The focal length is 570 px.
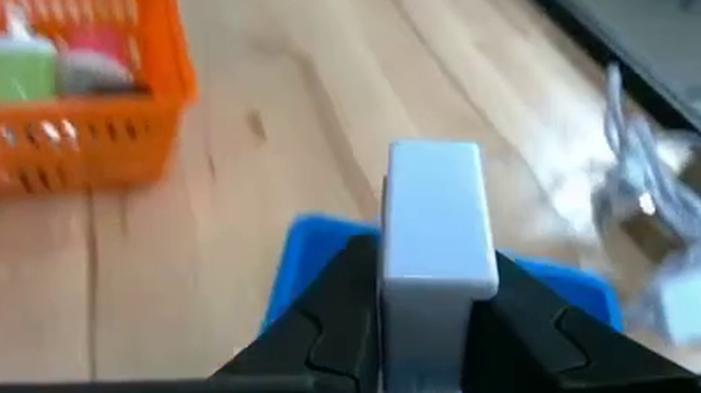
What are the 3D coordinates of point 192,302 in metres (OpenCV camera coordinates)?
(-0.063, 0.042, 0.235)

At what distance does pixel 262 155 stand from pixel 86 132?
92 mm

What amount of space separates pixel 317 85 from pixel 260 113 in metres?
0.047

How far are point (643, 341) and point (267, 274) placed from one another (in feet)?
0.552

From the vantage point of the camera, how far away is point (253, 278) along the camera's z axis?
0.249 metres

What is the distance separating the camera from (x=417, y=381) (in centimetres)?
9.1

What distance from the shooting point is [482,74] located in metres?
0.397

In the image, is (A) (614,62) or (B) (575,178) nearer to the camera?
(B) (575,178)

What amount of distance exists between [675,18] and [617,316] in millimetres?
2922

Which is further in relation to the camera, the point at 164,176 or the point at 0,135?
the point at 164,176

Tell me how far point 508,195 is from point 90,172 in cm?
21.0

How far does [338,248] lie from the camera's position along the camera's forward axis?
7.82 inches

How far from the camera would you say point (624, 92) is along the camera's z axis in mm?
411

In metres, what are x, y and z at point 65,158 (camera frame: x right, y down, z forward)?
(-0.117, -0.016, 0.238)

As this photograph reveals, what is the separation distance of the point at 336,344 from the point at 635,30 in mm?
2744

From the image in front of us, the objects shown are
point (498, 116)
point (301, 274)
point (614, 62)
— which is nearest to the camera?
point (301, 274)

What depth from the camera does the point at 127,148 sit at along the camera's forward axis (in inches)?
9.60

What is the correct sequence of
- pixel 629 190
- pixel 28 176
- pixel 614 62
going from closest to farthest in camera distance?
1. pixel 28 176
2. pixel 629 190
3. pixel 614 62

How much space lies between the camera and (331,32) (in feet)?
1.306

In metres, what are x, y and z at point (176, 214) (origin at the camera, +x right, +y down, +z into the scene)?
(-0.078, 0.008, 0.263)

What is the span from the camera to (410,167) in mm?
99

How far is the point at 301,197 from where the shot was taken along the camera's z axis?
28.5 cm
